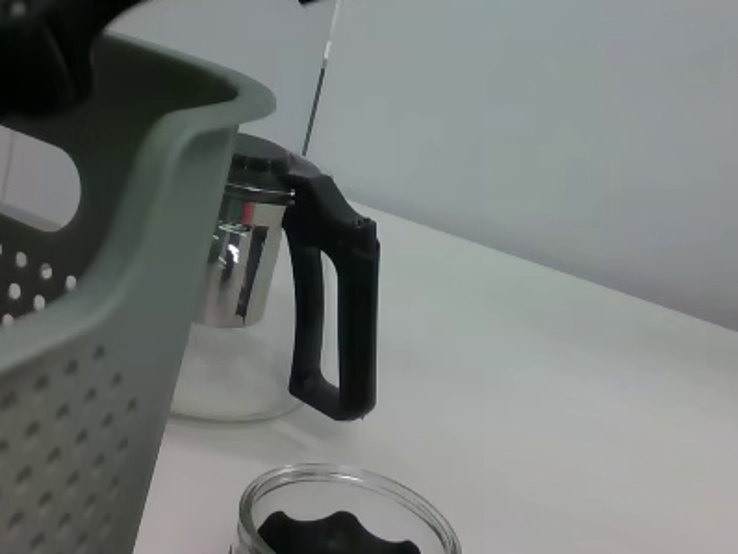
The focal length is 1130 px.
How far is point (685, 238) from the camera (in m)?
0.846
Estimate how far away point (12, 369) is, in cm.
20.1
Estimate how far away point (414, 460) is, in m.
0.528
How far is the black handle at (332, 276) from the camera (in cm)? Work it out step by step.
Physical span ≈ 10.7 cm
Edge pixels: (329, 178), (338, 419)
Apparent span = √((338 − 329)² + (419 − 178)²) = 241 px
Depth = focal length × physical span / apparent span = 1130 × 10.7 / 241 = 50.2 cm
